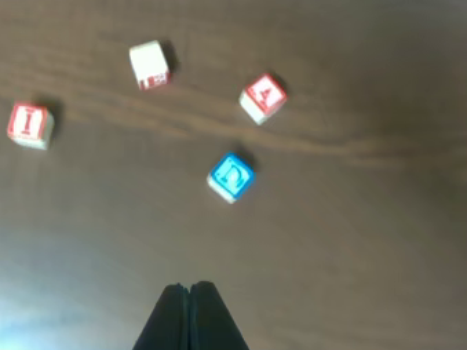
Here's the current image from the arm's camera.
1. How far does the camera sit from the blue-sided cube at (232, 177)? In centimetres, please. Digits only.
40.3
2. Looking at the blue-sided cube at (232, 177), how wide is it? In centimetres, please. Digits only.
3.6
